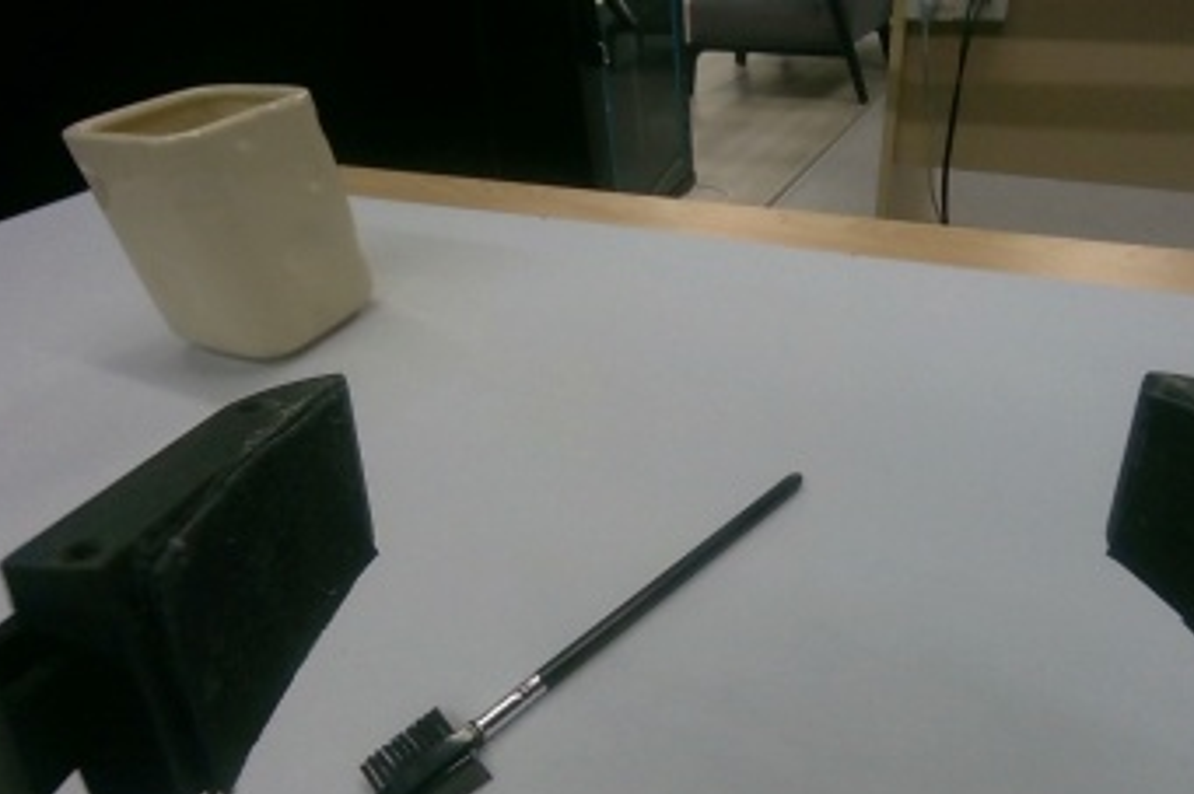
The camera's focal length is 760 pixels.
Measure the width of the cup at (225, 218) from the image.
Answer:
10.0 centimetres.
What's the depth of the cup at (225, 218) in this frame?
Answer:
32.0 centimetres.
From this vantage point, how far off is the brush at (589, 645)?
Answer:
22.0 centimetres.
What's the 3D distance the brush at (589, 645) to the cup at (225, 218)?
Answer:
24.6 centimetres.
